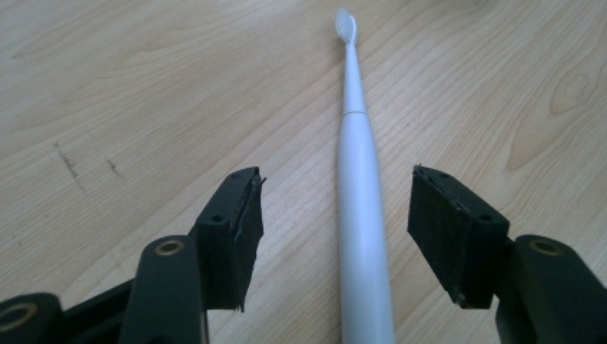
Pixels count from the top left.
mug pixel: Not in view
farther of point x=258, y=106 and point x=182, y=267: Point x=258, y=106
